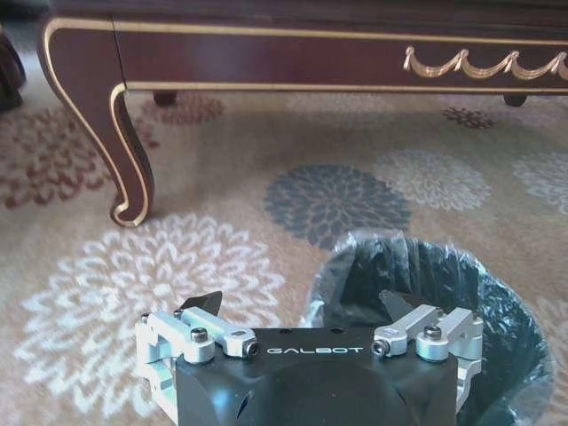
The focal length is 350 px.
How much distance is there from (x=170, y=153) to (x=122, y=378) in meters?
0.69

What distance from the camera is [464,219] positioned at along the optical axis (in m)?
0.88

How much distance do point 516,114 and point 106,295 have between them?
1.68 m

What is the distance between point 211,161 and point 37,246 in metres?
0.48

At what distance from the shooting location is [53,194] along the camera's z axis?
84.5 centimetres

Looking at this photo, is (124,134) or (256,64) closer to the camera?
(256,64)

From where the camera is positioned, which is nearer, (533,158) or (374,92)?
(374,92)

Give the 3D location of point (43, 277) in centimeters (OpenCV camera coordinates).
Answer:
(-45.6, 11.1, 65.2)

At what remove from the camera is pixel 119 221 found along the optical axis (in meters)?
0.77

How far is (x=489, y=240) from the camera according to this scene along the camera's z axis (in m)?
0.82

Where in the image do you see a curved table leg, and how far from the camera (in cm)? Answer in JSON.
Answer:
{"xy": [129, 151], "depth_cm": 67.1}

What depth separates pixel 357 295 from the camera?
435mm

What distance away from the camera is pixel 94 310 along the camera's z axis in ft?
1.99

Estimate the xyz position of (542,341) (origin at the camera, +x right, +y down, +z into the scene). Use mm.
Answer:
(232, 111, 314)

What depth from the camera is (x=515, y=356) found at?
13.35 inches

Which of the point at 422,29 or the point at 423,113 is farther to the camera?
the point at 423,113

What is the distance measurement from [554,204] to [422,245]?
809 millimetres

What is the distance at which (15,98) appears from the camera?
1.19m
